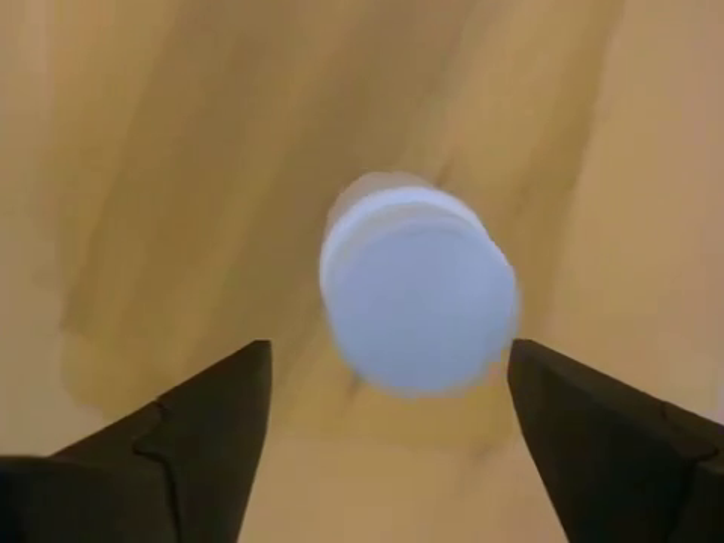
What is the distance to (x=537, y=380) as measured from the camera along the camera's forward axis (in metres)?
0.092

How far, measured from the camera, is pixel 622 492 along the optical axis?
2.76 inches

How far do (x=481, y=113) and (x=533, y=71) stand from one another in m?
0.019

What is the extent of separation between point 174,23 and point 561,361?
139mm

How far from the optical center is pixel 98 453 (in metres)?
0.057

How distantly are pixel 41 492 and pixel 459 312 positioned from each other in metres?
0.071

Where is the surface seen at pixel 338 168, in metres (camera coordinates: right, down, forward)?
(-0.008, -0.033, 0.155)

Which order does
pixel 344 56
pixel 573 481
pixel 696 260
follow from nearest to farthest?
1. pixel 573 481
2. pixel 344 56
3. pixel 696 260

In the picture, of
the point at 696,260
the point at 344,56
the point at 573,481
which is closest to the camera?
the point at 573,481

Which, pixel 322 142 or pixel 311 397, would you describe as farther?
pixel 311 397

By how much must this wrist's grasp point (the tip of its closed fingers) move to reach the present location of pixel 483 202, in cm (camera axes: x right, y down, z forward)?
(3.2, -4.1, 5.0)

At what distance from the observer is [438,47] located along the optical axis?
0.147m

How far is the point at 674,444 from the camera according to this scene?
0.062 m

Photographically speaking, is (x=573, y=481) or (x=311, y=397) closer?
(x=573, y=481)

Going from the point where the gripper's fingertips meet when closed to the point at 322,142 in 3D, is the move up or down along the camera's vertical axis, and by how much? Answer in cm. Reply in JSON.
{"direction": "up", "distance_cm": 5.9}

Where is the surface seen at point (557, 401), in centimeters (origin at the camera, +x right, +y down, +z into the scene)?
(3.4, 2.3, 8.6)

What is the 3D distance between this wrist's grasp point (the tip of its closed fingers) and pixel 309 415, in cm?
8.1

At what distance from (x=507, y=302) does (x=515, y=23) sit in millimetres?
97

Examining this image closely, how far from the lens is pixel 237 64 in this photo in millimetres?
146

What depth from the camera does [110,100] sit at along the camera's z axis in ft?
0.484

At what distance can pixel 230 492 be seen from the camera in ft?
0.257

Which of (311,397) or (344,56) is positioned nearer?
(344,56)

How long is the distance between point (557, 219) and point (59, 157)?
161 millimetres

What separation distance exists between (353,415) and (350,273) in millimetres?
103

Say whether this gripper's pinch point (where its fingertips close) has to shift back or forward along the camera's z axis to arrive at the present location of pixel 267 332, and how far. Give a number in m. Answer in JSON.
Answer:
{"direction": "forward", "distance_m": 0.060}

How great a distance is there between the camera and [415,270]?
90 millimetres

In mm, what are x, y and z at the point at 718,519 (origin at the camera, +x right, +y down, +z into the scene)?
(39, 27, 55)
